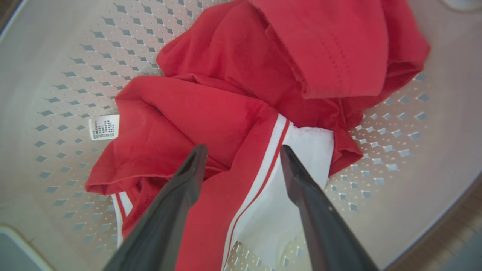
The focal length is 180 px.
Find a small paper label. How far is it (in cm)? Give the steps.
Position in the image: (103, 127)
Endpoints: (103, 115), (105, 139)
Span in pixels = sqrt((105 - 103)^2 + (139 - 115)^2) = 24 px
Physical span: about 2.8 cm
Distance = focal length * physical span / span in pixels = 180 * 2.8 / 24 = 21.0 cm
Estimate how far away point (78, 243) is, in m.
0.145
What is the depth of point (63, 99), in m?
0.156
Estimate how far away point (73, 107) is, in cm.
16.9
